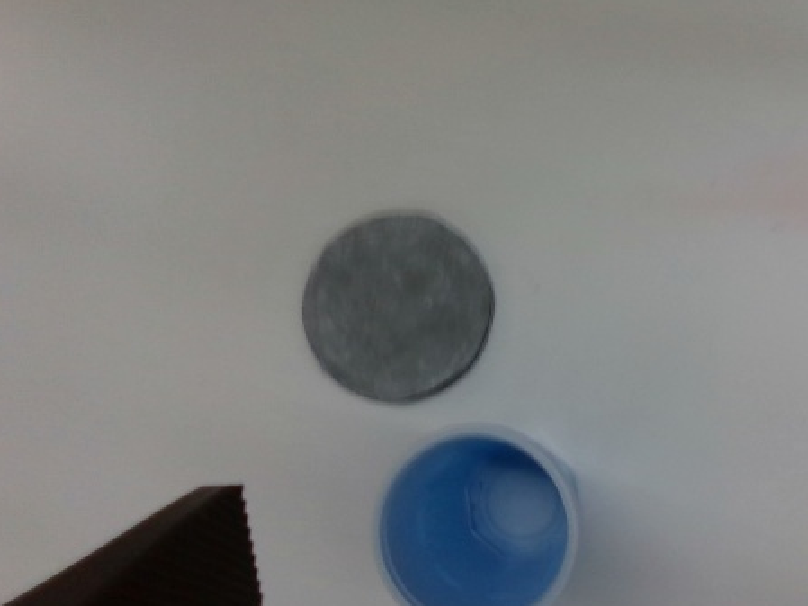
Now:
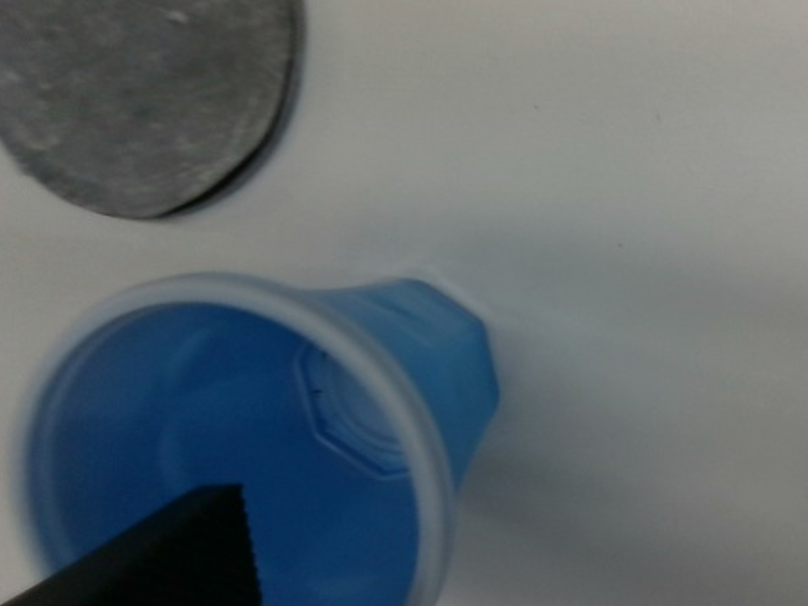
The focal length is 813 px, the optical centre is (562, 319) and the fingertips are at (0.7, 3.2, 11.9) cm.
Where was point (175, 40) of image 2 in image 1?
[425, 312]
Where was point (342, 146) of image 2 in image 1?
[507, 371]
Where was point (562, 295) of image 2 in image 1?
[619, 460]
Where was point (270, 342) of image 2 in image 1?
[463, 472]
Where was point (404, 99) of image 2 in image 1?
[543, 351]
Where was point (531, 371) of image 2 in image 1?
[598, 503]
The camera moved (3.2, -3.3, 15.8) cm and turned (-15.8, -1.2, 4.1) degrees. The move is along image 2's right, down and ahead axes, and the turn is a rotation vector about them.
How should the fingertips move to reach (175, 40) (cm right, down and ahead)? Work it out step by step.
Match in image 1: (425, 312)
Lens distortion: small
Without the rotation = (425, 312) rotated by (15.8, 1.2, -4.1) degrees = (429, 92)
Disparity in x = 429 - 175 = 254 px
Pixels from centre = 429 - 562 = -133 px
Depth = (focal length * move right - pixels from centre * move ahead) / disparity = (813 * 3.2 - (-133) * 15.8) / 254 = (2601.6 - (-2101.4)) / 254 = 4703 / 254 = 18.5 cm
Right of the camera = (x - centre x) * depth / focal length = (175 - 562) * 18.5 / 813 = -8.8 cm
Down from the camera = (y - centre y) * depth / focal length = (40 - 319) * 18.5 / 813 = -6.3 cm
Offset = (right, down, depth) - fingertips = (-8.8, -6.3, 18.5) - (0.7, 3.2, 11.9) = (-9.5, -9.5, 6.6) cm
Between the fingers? no
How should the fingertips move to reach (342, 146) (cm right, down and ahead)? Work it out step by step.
Match in image 1: (507, 371)
Lens distortion: small
Without the rotation = (507, 371) rotated by (15.8, 1.2, -4.1) degrees = (519, 148)
Disparity in x = 519 - 342 = 177 px
Pixels from centre = 519 - 562 = -43 px
Depth = (focal length * move right - pixels from centre * move ahead) / disparity = (813 * 3.2 - (-43) * 15.8) / 177 = (2601.6 - (-679.4)) / 177 = 3281 / 177 = 18.5 cm
Right of the camera = (x - centre x) * depth / focal length = (342 - 562) * 18.5 / 813 = -5.0 cm
Down from the camera = (y - centre y) * depth / focal length = (146 - 319) * 18.5 / 813 = -3.9 cm
Offset = (right, down, depth) - fingertips = (-5.0, -3.9, 18.5) - (0.7, 3.2, 11.9) = (-5.7, -7.1, 6.6) cm
Between the fingers? no
